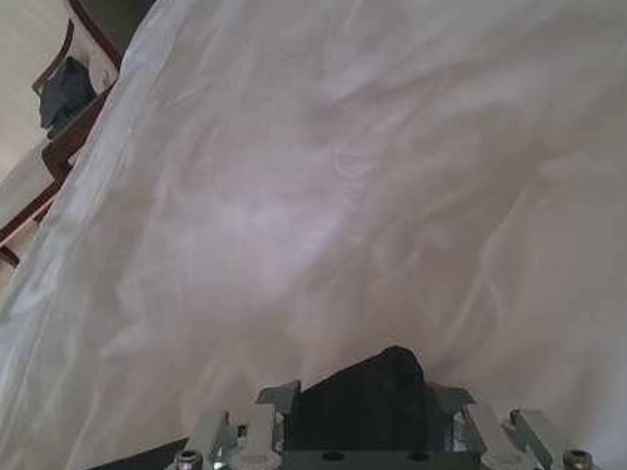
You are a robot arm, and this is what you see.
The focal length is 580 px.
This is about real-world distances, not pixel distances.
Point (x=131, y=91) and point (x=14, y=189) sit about 287.8 centimeters from each other.
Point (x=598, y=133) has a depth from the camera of 24.5 centimeters.
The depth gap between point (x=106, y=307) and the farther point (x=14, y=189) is 302.7 centimeters.
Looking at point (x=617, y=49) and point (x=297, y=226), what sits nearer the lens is point (x=617, y=49).
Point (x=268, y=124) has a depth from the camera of 46.6 centimeters.
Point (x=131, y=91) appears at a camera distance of 100.8 centimeters.
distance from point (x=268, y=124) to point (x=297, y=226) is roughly 13.6 centimeters
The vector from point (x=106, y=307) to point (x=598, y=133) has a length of 37.4 centimeters.
